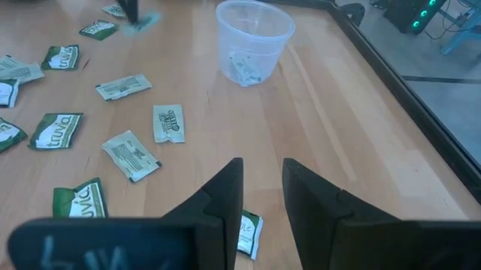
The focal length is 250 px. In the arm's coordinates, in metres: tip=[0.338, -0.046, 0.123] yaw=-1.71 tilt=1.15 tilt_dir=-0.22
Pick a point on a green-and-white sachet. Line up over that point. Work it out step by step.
Green-and-white sachet: pixel (57, 127)
Going straight down, the gripper lands at: (226, 266)
Offset right in the picture ≈ -0.187 m
Offset up in the picture ≈ 0.122 m
Picture right, in the arm's axes = (cos(yaw), sin(yaw)) = (cos(-1.71), sin(-1.71)) = (-0.139, -0.990)
Picture up, in the arm's axes = (-sin(yaw), cos(yaw)) = (0.990, -0.139)
Move = offset right × picture right + offset up × picture up = -0.187 × (-0.139, -0.990) + 0.122 × (0.990, -0.139) = (0.147, 0.168) m
New position = tip + move = (0.338, -0.046) + (0.147, 0.168) = (0.485, 0.122) m
Distance to move = √(0.147² + 0.168²) = 0.223 m
Lined up before the move (within 0.02 m)? 0.223 ≥ 0.02, so no
